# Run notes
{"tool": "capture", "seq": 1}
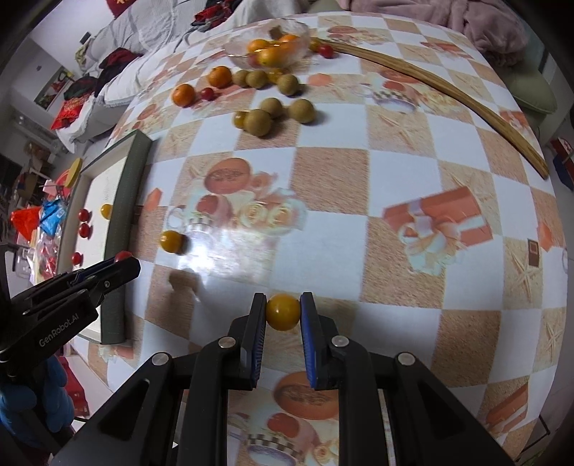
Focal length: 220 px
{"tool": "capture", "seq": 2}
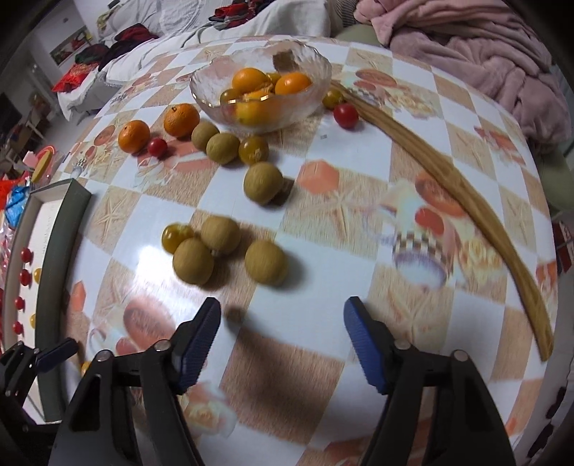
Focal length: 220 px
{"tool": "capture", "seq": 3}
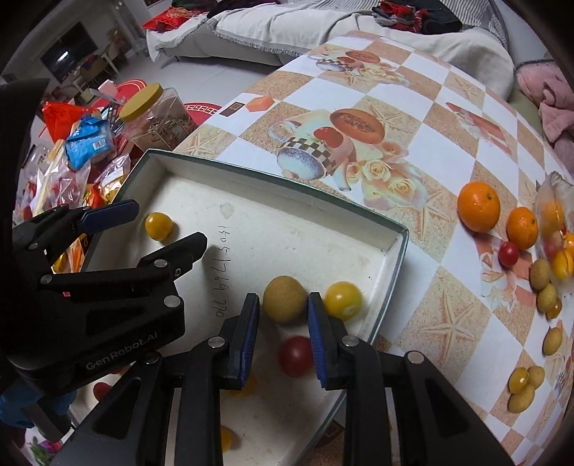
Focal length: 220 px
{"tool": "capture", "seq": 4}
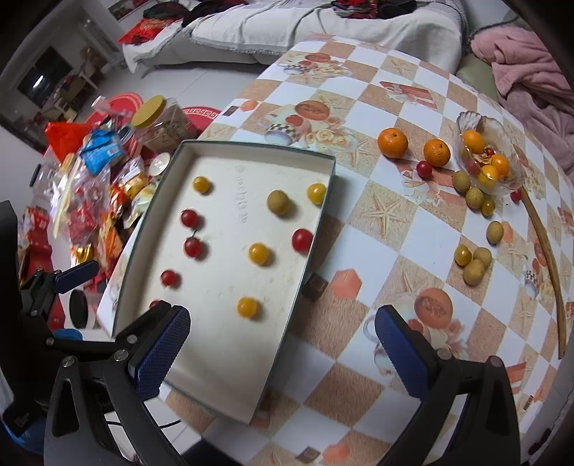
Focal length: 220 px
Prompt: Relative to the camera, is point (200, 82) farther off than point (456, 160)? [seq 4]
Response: Yes

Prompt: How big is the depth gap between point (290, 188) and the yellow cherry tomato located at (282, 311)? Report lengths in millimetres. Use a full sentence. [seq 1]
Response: Behind the yellow cherry tomato located at (282, 311), at a greater camera distance, sits point (290, 188), by 68mm.

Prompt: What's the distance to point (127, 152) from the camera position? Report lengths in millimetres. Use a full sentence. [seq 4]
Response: The camera sees point (127, 152) at a depth of 523mm.

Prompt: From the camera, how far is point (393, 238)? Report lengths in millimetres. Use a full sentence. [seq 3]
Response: Along the camera's viewing axis, point (393, 238) is 113mm out.

